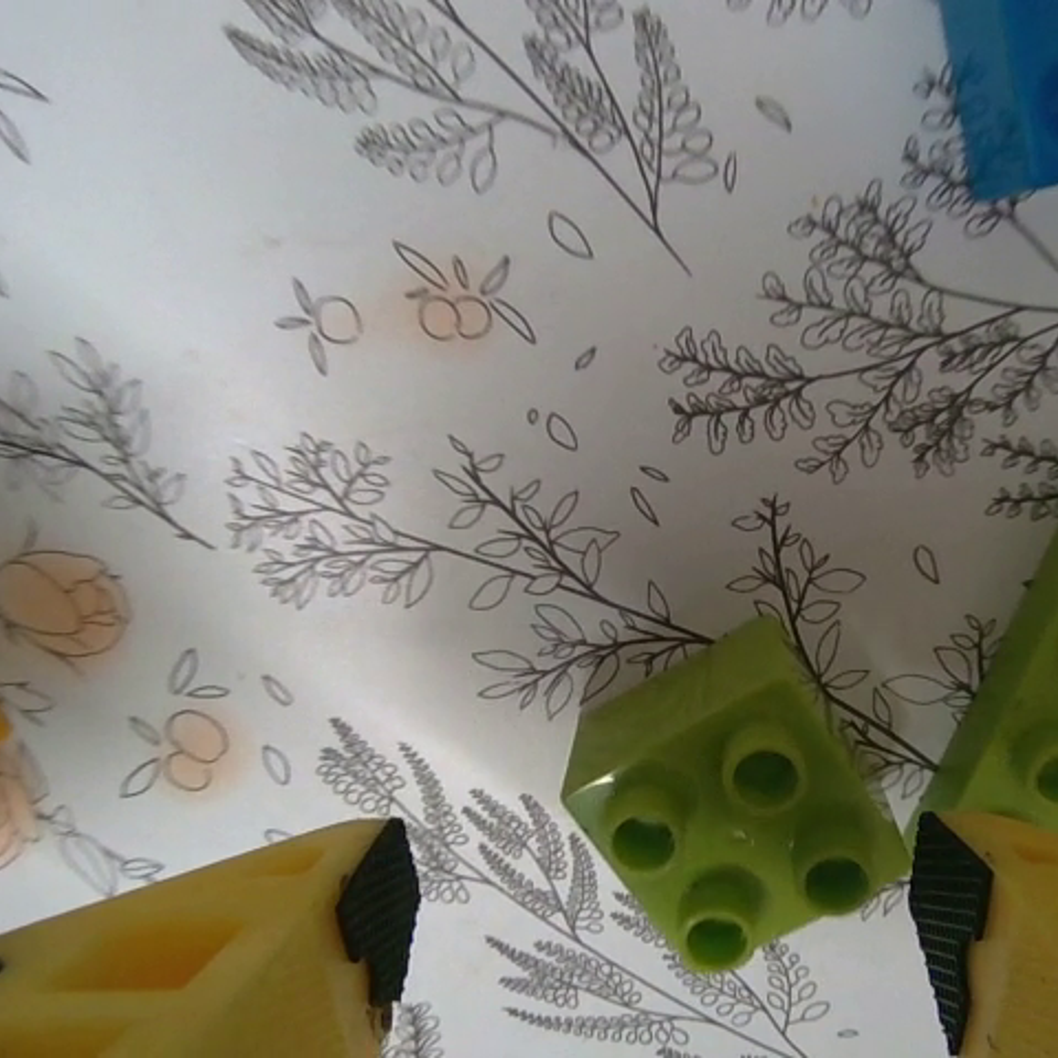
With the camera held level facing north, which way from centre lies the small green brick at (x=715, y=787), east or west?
east
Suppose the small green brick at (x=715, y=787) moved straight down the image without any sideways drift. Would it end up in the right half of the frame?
yes
